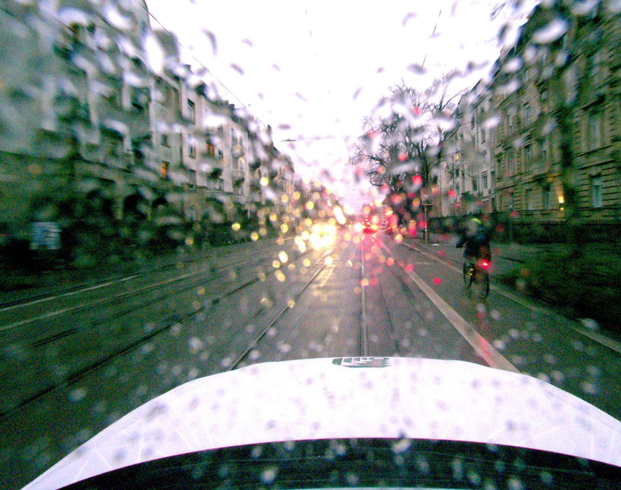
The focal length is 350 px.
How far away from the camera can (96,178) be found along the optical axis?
21.6 metres

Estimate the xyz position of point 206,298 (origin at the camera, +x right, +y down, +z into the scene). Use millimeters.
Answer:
(-2203, 1142, 8195)

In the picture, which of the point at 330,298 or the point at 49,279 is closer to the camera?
the point at 330,298

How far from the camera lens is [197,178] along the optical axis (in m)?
38.6

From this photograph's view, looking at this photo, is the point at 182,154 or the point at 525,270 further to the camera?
the point at 182,154

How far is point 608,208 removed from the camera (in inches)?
739

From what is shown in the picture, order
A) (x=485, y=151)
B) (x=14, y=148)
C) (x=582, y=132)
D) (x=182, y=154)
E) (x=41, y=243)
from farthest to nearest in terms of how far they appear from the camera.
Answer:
(x=485, y=151) > (x=182, y=154) > (x=582, y=132) > (x=14, y=148) > (x=41, y=243)

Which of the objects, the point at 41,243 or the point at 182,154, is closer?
the point at 41,243

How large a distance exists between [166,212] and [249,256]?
1371cm

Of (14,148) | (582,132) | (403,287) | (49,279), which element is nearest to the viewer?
(403,287)

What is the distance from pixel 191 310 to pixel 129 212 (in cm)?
2306

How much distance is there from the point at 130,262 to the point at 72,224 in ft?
9.88

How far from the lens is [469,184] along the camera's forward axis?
45.2 m

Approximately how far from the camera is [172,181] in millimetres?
29670

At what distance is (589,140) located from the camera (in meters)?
20.1

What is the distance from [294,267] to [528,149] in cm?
2733

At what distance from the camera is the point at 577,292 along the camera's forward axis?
606 cm

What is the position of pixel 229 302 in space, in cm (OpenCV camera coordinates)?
(-159, 114, 753)

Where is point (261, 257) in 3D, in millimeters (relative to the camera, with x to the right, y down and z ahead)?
(-2302, 559, 17943)

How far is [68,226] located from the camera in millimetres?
15180

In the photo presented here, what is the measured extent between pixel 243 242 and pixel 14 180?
54.4 ft

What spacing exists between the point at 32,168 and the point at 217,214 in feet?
43.7

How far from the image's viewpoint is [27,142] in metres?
20.1
